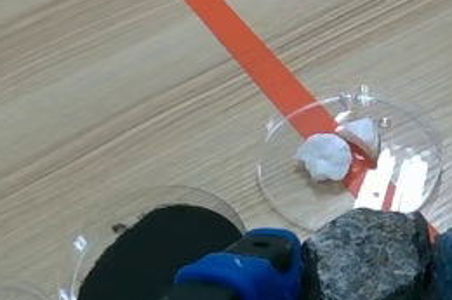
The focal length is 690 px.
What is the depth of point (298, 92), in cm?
37.4
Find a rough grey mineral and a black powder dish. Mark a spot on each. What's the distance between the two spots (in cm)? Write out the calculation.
Rough grey mineral: pixel (369, 262), depth ≈ 13.0 cm
Black powder dish: pixel (136, 267), depth ≈ 31.8 cm
Difference across the image ≈ 8.6 cm
Depth difference = 31.8 - 13.0 = 18.8 cm
Distance = √(difference across the image² + depth difference²) = √(8.6² + 18.8²) = 20.7 cm
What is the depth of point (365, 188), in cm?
33.3
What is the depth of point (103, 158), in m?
0.363
